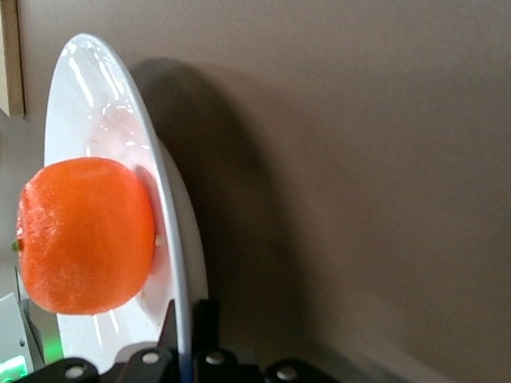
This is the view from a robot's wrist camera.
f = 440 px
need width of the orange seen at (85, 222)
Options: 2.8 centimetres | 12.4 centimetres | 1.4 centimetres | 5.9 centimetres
5.9 centimetres
